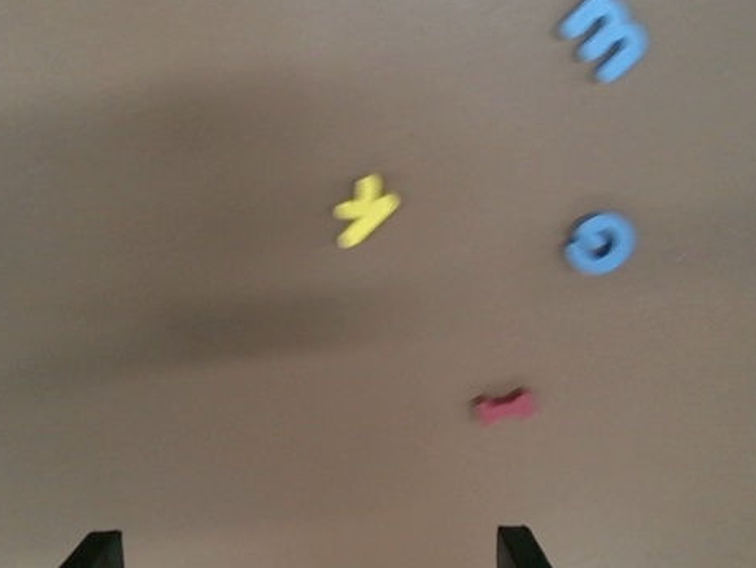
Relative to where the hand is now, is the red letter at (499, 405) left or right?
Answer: right
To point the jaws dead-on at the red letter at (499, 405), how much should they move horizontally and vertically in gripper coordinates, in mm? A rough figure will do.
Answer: right by 99mm, then down by 20mm
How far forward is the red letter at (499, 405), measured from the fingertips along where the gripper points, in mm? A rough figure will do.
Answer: 204mm
